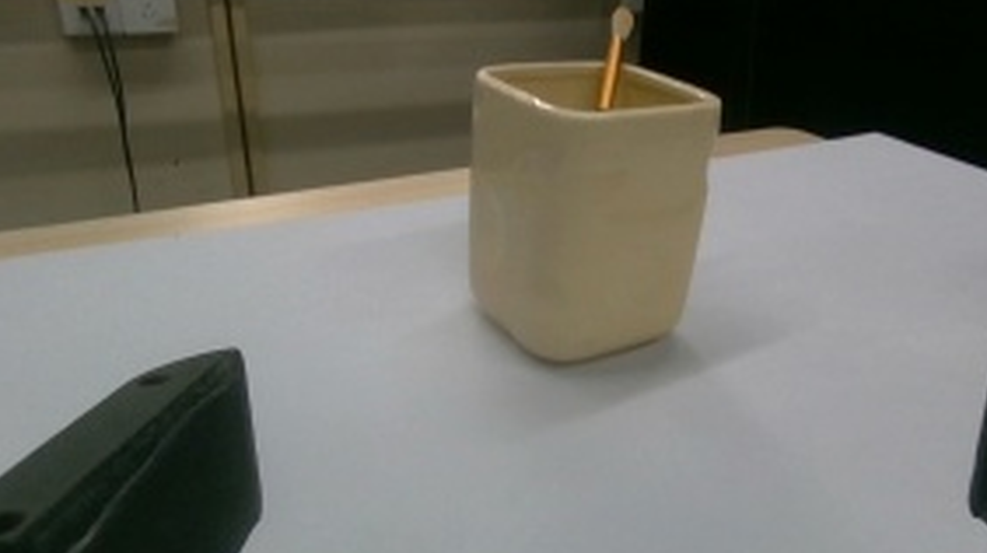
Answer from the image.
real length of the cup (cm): 13.6
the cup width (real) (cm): 9.7
